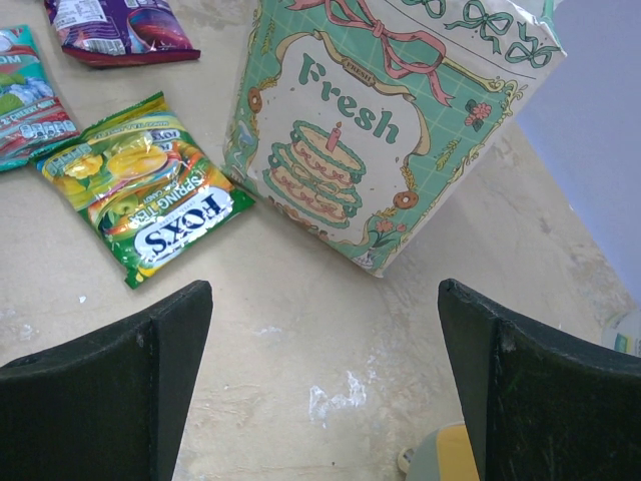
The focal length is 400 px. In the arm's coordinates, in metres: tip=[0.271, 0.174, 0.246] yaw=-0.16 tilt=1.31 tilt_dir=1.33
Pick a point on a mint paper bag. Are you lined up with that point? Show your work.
Mint paper bag: pixel (373, 100)
Going straight down, the gripper lands at: (250, 361)
Gap right in the picture ≈ 0.052 m
Gap up in the picture ≈ 0.155 m
Picture right, in the arm's axes = (cos(yaw), sin(yaw)) = (cos(-0.16), sin(-0.16)) = (0.987, -0.159)
Picture up, in the arm's axes = (-sin(yaw), cos(yaw)) = (0.159, 0.987)
Move = gap right × picture right + gap up × picture up = 0.052 × (0.987, -0.159) + 0.155 × (0.159, 0.987) = (0.076, 0.145) m
Goal = tip + move = (0.271, 0.174) + (0.076, 0.145) = (0.347, 0.319) m
Length of the move = √(0.076² + 0.145²) = 0.164 m
Lined up (within 0.02 m)? 0.164 ≥ 0.02, so no
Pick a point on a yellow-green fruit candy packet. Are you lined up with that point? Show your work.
Yellow-green fruit candy packet: pixel (136, 175)
Going straight down, the gripper lands at: (250, 361)
Gap right in the picture ≈ -0.119 m
Gap up in the picture ≈ 0.156 m
Picture right, in the arm's axes = (cos(yaw), sin(yaw)) = (cos(-0.16), sin(-0.16)) = (0.987, -0.159)
Picture up, in the arm's axes = (-sin(yaw), cos(yaw)) = (0.159, 0.987)
Move = gap right × picture right + gap up × picture up = -0.119 × (0.987, -0.159) + 0.156 × (0.159, 0.987) = (-0.093, 0.173) m
Goal = tip + move = (0.271, 0.174) + (-0.093, 0.173) = (0.178, 0.347) m
Length of the move = √((-0.093)² + 0.173²) = 0.196 m
Lined up (within 0.02 m)? 0.196 ≥ 0.02, so no
